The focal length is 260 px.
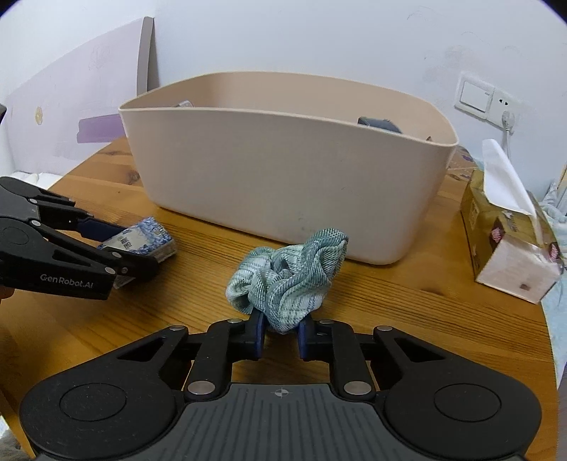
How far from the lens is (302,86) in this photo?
0.293 m

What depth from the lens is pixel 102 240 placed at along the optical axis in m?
0.198

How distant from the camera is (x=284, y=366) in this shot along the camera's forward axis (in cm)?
15.6

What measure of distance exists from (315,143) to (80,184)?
1.254 feet

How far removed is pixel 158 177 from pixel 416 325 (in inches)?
9.81

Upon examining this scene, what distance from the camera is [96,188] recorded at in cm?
30.7

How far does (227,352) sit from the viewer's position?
0.249 ft

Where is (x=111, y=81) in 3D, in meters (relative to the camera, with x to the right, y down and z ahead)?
(-0.506, -0.498, 0.541)

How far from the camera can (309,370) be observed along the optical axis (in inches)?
6.08

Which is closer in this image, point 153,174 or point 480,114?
point 153,174

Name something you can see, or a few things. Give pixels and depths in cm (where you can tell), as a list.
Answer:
- opened tissue box [510, 241]
- tissue pack [141, 241]: 20.0 cm
- teal ribbed scrunchie [291, 275]: 11.6 cm

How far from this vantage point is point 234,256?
0.725ft

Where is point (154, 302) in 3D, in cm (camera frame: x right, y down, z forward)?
(-9.9, 4.1, 18.5)

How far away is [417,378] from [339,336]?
0.034 metres

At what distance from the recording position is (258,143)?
153mm

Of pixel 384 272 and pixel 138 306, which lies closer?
pixel 138 306

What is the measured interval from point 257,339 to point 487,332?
20.1cm

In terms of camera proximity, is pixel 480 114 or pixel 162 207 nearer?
pixel 162 207
